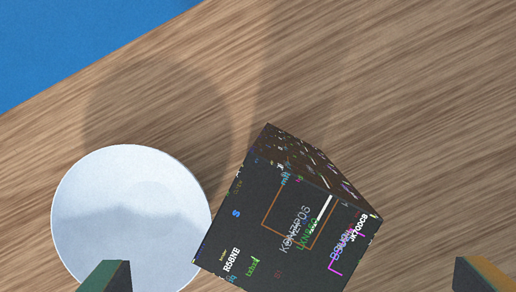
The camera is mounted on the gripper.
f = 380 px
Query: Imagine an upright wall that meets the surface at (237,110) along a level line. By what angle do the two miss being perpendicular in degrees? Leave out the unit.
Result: 0
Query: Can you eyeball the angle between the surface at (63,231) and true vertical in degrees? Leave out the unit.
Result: 21
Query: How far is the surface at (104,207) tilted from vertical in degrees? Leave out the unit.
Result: 52
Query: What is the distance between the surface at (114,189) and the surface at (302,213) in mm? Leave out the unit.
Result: 279
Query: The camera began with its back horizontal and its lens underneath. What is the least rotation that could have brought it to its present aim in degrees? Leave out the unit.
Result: 7
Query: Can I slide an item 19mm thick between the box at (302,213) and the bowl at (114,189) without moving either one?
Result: Yep
